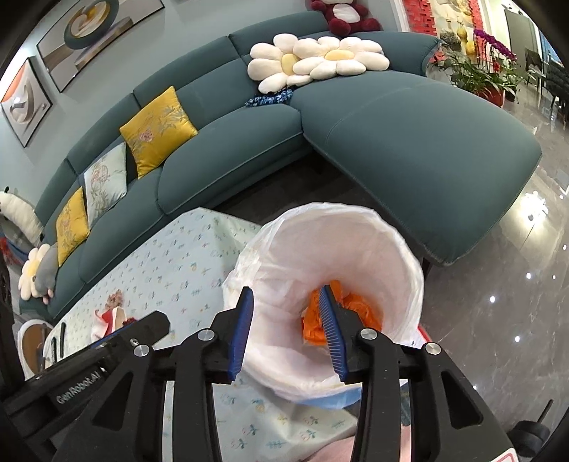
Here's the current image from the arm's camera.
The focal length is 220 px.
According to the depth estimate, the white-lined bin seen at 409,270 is 9 inches from the camera.
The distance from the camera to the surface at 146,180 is 39 inches.
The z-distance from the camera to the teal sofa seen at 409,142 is 18 inches.
